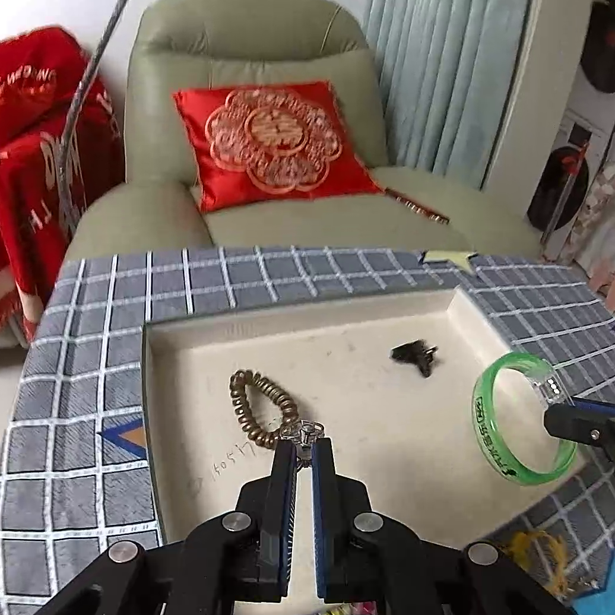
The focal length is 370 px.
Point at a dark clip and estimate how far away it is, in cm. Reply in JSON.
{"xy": [415, 352], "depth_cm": 29.0}
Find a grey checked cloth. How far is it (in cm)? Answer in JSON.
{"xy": [69, 492], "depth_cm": 19.0}
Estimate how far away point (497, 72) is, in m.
0.671
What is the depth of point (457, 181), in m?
0.847
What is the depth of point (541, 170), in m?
0.942
